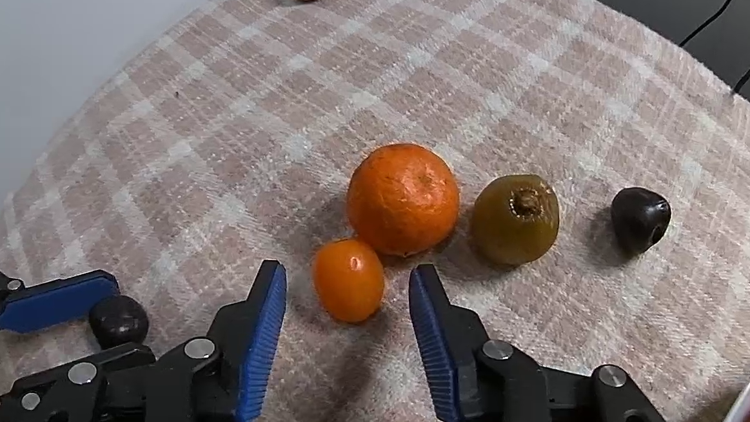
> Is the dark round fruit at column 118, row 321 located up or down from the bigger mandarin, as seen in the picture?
Down
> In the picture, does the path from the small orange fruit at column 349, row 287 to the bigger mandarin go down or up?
Up
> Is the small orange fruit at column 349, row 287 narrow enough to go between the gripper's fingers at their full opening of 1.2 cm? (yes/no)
No
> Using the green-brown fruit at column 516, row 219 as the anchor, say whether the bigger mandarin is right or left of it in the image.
Left
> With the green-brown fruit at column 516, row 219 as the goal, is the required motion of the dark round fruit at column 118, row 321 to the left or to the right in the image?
Right
